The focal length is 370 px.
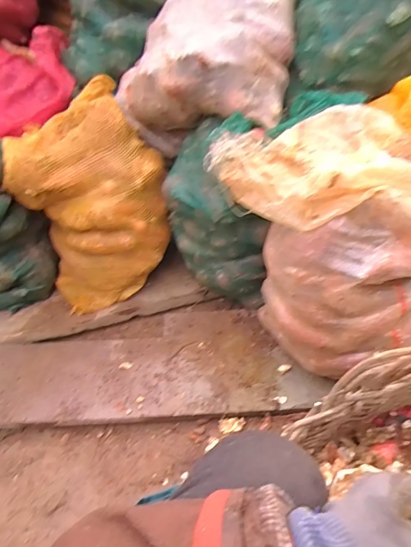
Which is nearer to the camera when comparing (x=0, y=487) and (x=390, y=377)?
(x=390, y=377)

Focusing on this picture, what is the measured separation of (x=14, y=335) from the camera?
934 mm

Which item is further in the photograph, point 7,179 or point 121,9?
point 121,9

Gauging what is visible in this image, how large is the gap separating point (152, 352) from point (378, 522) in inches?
27.29

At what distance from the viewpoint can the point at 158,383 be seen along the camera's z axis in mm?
811

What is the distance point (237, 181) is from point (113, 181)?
0.342 meters

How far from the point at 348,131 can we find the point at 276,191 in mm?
192

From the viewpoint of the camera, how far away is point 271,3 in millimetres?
785

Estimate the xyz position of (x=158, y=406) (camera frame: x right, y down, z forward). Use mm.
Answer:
(-101, 287, 766)

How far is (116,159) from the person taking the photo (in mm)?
842

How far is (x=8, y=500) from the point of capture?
2.276 ft

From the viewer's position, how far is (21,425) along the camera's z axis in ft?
2.569

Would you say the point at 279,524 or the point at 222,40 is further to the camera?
the point at 222,40

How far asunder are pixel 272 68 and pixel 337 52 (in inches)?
5.19

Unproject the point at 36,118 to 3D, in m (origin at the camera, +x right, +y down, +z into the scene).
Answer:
(-0.447, -0.406, 1.025)

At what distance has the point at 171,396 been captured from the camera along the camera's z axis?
0.784 meters

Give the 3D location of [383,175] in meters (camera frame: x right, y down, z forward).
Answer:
(0.261, -0.142, 0.544)

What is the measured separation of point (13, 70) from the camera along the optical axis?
1.207 metres

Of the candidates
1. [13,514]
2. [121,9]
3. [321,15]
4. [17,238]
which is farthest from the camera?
[121,9]

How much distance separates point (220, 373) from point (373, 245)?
0.433 meters

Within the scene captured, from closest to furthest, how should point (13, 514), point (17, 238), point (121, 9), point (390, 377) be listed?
point (390, 377), point (13, 514), point (17, 238), point (121, 9)

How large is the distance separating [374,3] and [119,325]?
895 millimetres

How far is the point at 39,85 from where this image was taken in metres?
1.132
